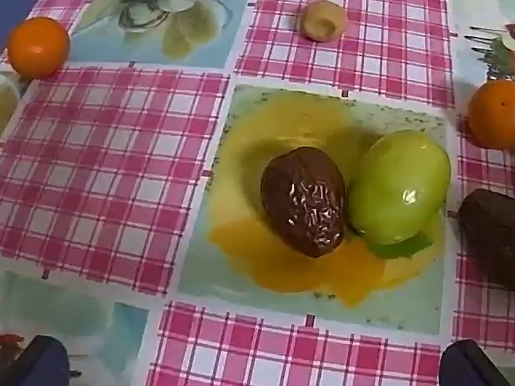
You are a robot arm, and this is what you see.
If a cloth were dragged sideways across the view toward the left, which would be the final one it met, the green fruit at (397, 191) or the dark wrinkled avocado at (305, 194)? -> The dark wrinkled avocado.
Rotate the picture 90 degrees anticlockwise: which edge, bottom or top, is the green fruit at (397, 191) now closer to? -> Top.
